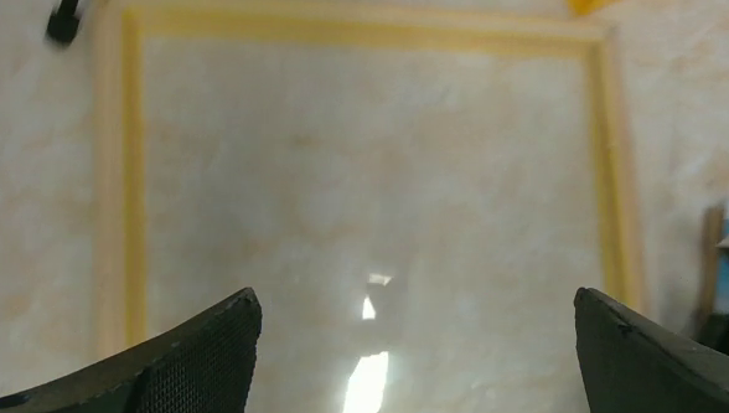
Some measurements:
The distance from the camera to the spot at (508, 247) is 13.8 in.
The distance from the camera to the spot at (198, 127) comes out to 13.0 in.
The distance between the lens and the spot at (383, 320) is 13.0 in.
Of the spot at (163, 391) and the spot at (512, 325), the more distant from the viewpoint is the spot at (512, 325).
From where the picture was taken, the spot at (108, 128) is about 12.6 in away.
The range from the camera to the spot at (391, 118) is 13.8 in.
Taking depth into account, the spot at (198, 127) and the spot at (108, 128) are 1.9 in apart.
